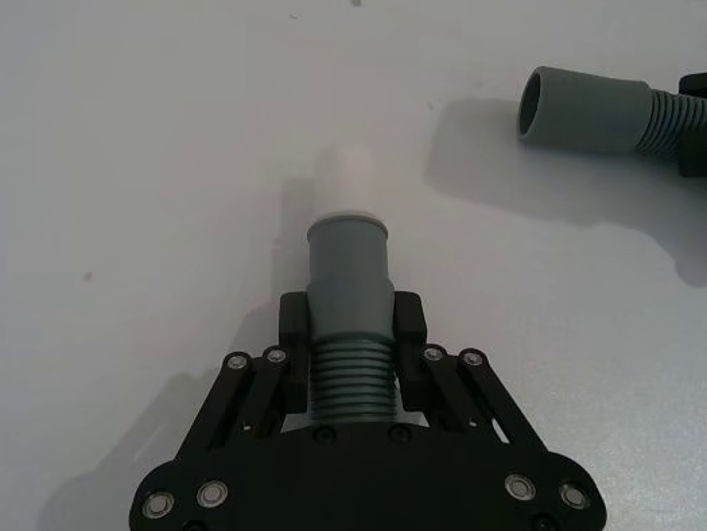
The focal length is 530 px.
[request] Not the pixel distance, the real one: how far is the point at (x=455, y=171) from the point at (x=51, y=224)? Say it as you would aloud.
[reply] twelve centimetres
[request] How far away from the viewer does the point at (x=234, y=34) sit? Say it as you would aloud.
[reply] eighteen centimetres
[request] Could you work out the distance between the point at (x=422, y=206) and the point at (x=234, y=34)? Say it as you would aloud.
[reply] nine centimetres
